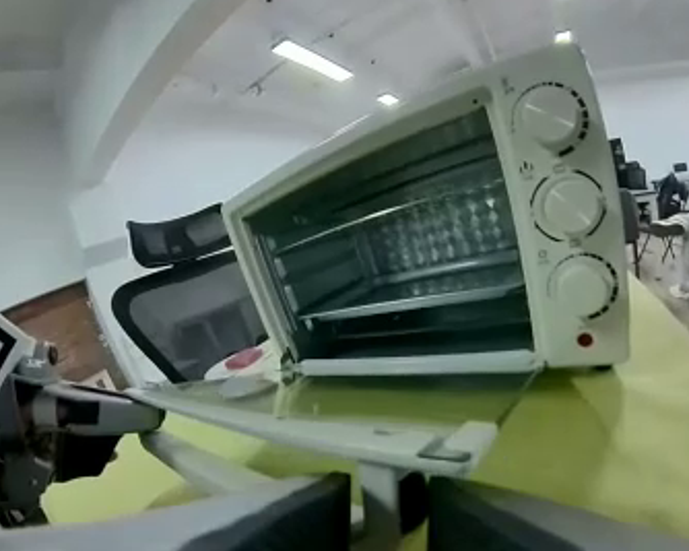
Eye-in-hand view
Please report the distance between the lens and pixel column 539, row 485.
around 6 inches
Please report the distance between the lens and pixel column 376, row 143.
around 11 inches
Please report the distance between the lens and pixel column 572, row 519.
around 2 inches
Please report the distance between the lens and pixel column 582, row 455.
around 6 inches
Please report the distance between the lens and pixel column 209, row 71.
around 122 inches
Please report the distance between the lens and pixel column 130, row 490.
around 11 inches
